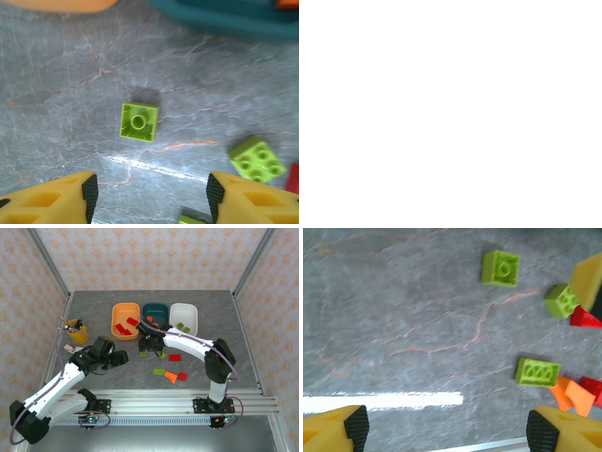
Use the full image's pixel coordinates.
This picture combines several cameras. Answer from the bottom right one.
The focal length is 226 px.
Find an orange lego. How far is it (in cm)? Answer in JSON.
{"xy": [574, 396], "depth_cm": 28.7}
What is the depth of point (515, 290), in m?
0.265
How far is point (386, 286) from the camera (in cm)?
20.1
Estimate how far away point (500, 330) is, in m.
0.263
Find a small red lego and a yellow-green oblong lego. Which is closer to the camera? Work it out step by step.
Small red lego: at (600, 392), depth ≈ 31.3 cm
Yellow-green oblong lego: at (537, 371), depth ≈ 28.1 cm
Compare the depths: 28.1 < 31.3
Closer: yellow-green oblong lego
